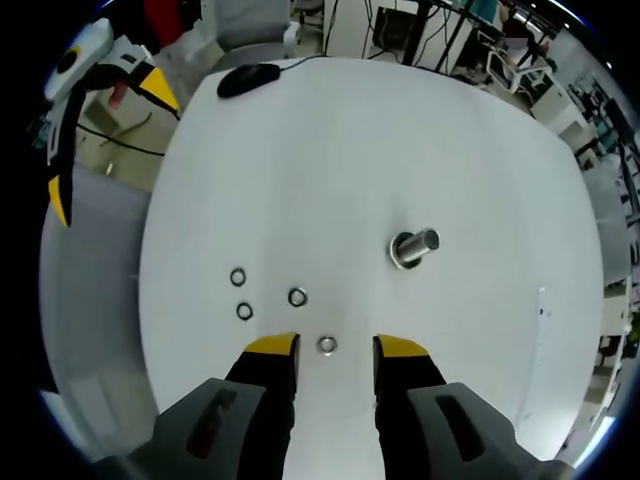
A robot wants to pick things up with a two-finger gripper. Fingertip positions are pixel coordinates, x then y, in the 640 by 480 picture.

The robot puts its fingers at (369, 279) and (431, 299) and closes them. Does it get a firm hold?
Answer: No

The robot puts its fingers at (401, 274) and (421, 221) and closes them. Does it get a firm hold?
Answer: Yes

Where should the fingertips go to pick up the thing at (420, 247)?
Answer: [[402, 227], [423, 269]]

